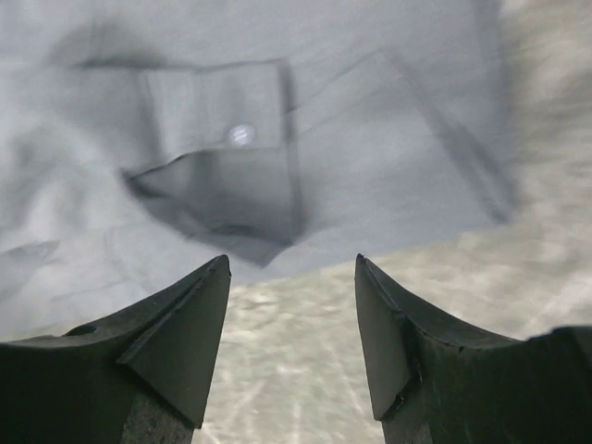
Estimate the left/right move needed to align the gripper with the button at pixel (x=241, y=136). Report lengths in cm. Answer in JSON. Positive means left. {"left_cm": 3.5}
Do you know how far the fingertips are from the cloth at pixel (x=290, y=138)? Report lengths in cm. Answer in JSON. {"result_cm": 10.2}
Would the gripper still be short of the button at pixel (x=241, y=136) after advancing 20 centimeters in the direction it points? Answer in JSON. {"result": false}
